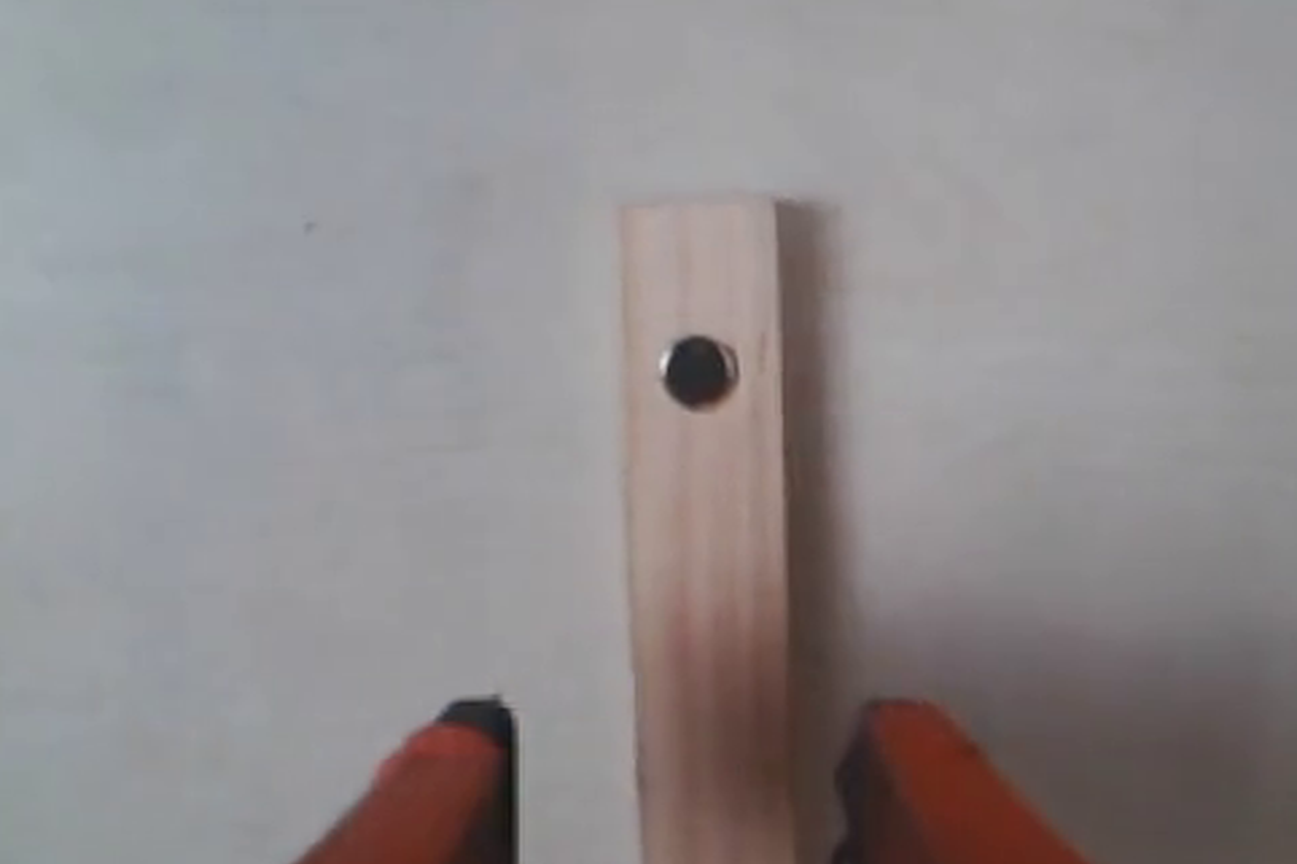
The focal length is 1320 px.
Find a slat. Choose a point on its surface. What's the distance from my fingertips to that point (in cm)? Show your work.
Where the fingertips would meet: at (692, 798), depth ≈ 12.0 cm
Slat: at (706, 472), depth ≈ 14.1 cm
Ahead = object depth − fingertip depth = 14.1 − 12.0 = 2.1 cm
Right of the fingertips ≈ 0.1 cm
Down from the fingertips ≈ -2.9 cm
Straight-line distance = √(ahead² + right² + down²) = √(2.1² + 0.1² + (-2.9)²) = 3.6 cm
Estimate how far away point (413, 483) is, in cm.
15.2
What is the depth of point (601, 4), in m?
0.142
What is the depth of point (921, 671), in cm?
15.4
